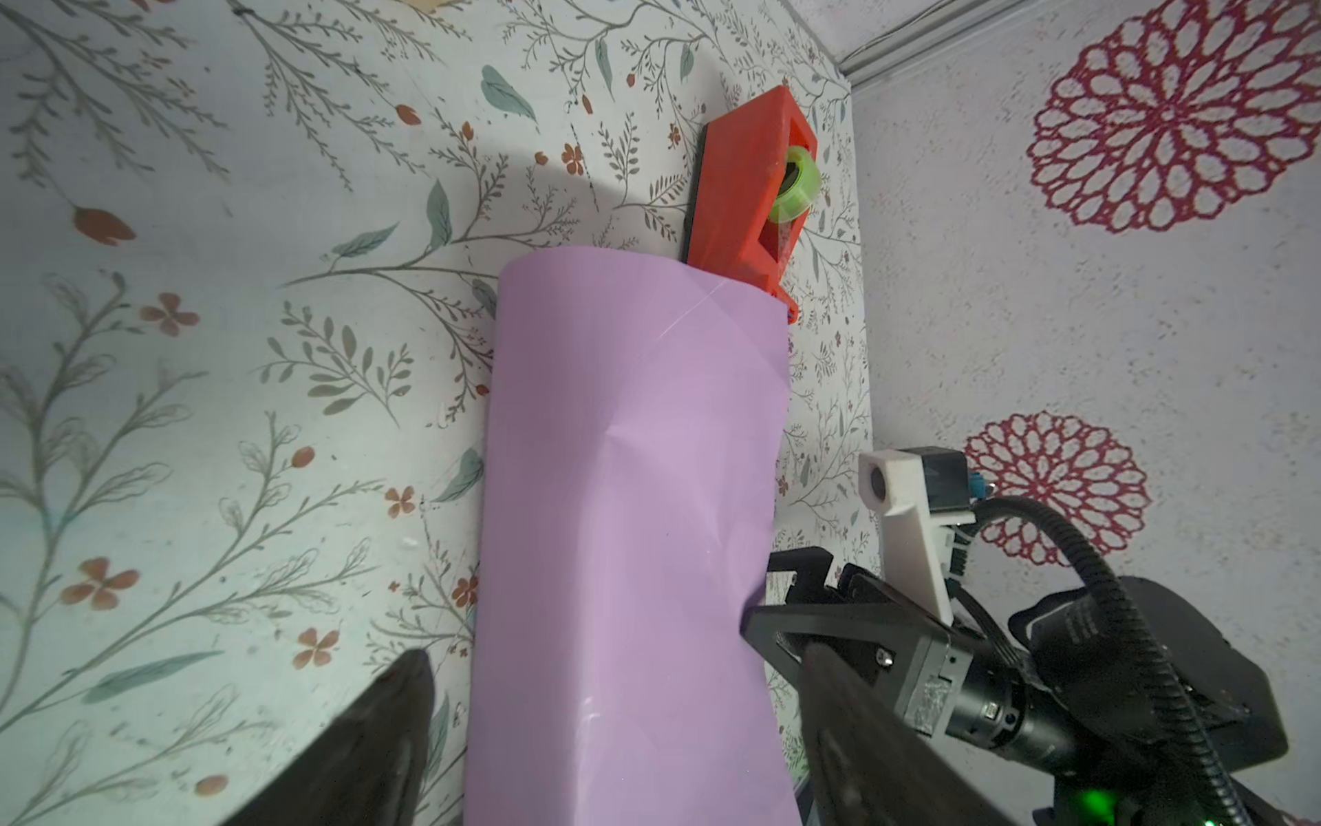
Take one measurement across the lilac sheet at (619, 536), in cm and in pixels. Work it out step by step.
Actual size: about 14.6 cm
Opposite edges: (482, 536), (772, 536)
Size in pixels = 772 - 482 = 290 px
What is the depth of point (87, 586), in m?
0.131
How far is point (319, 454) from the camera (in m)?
0.172
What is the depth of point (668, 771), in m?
0.188
